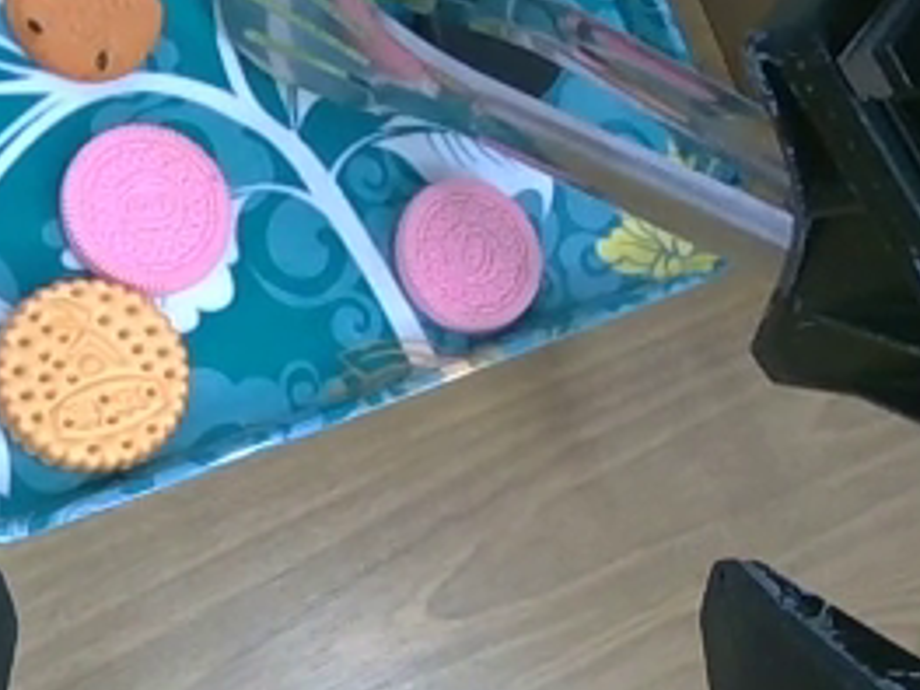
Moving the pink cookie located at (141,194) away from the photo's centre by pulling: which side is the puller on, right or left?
Left.
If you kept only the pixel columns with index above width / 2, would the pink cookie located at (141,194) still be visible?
No.
